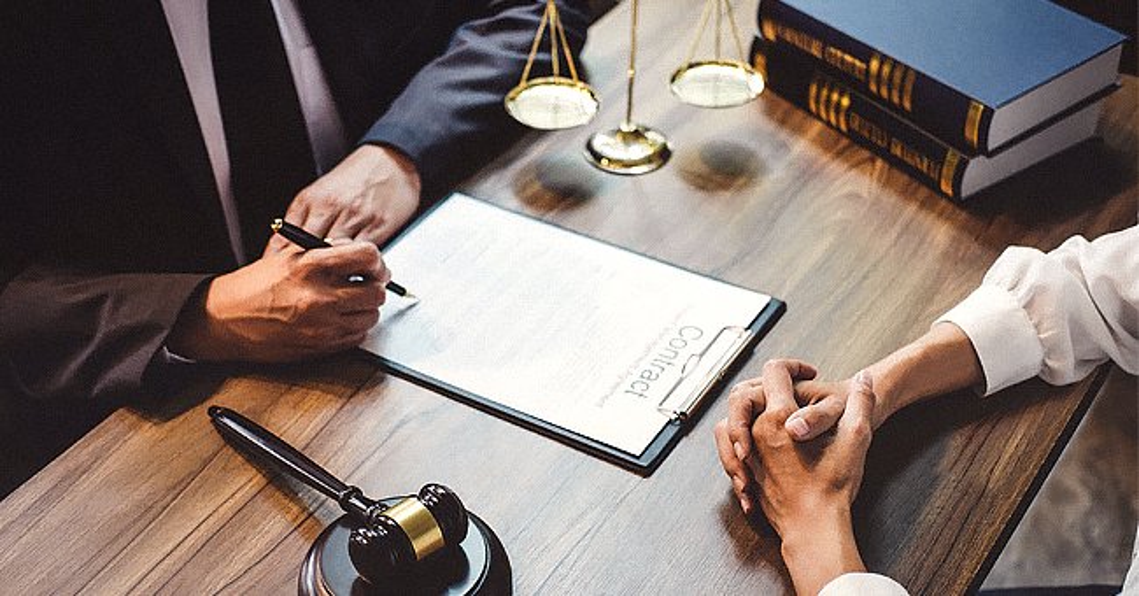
Between the dark hardcover book at x=910, y=135 and the black pen at x=321, y=244, who has larger size in reality? Tell me briefly. Answer: The dark hardcover book, at its longest.
What's the range from the camera to the black pen at x=321, y=244? Tell me briefly. Answer: 1.53 m or so.
I need the length of the white contract paper. Answer in a sentence. Answer: My estimate is 0.27 m.
